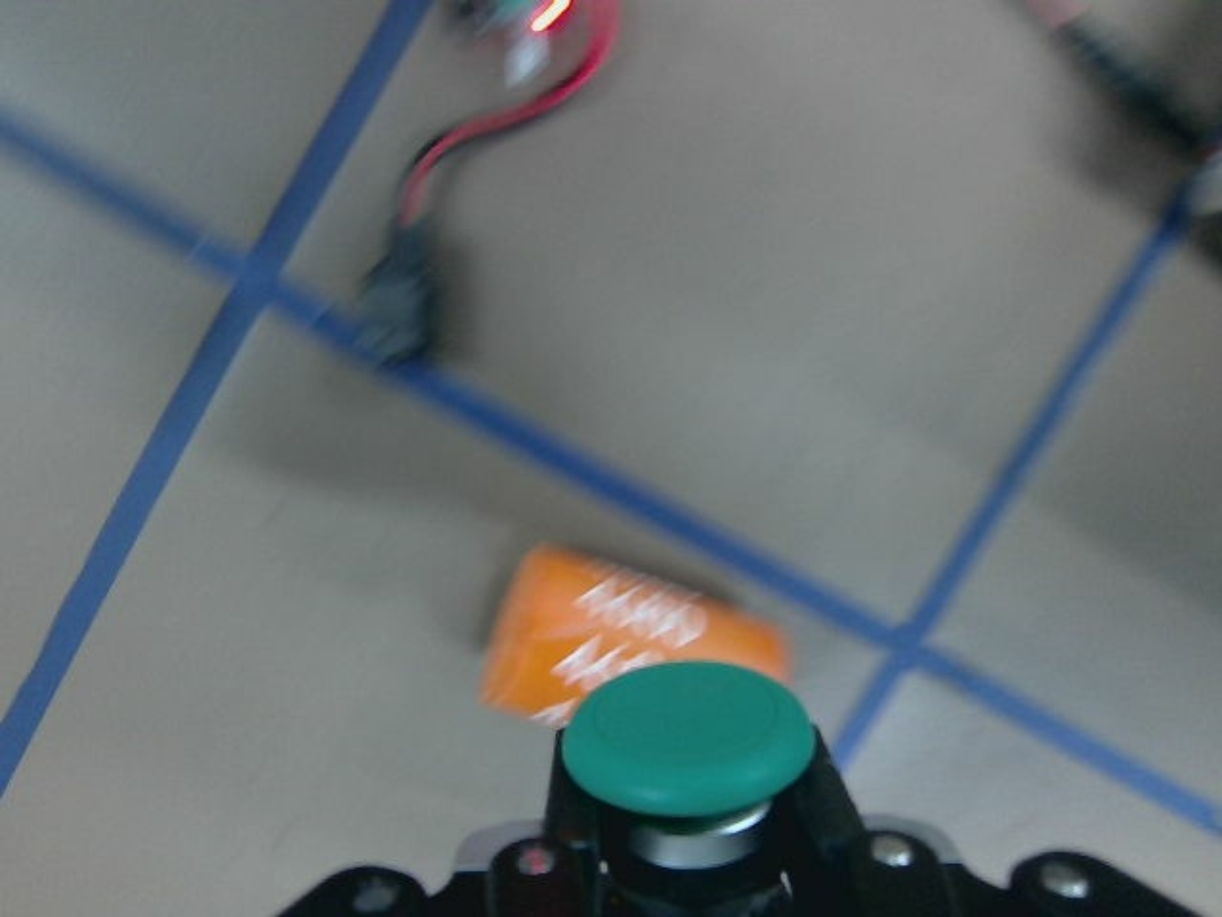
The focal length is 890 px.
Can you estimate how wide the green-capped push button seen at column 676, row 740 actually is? Around 0.038 m.
